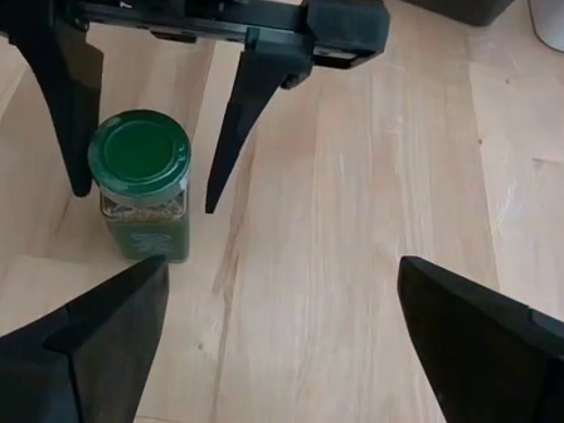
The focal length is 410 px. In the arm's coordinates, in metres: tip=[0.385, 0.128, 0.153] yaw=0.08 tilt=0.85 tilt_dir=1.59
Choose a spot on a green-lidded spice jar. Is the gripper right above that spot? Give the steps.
Green-lidded spice jar: pixel (140, 141)
Going straight down, the gripper lands at: (245, 351)
Gap right in the image ~ -0.054 m
Gap up in the image ~ 0.074 m
Image right, in the arm's axes = (cos(yaw), sin(yaw)) = (cos(0.08), sin(0.08)) = (0.997, 0.080)
Image up, in the arm's axes = (-sin(yaw), cos(yaw)) = (-0.080, 0.997)
Move = gap right * image right + gap up * image up = -0.054 * (0.997, 0.080) + 0.074 * (-0.080, 0.997) = (-0.060, 0.069) m
Target = tip + move = (0.385, 0.128) + (-0.060, 0.069) = (0.325, 0.197) m
Length of the move = sqrt((-0.060)**2 + 0.069**2) = 0.091 m
Lined up (within 0.02 m)? 0.091 >= 0.02, so no
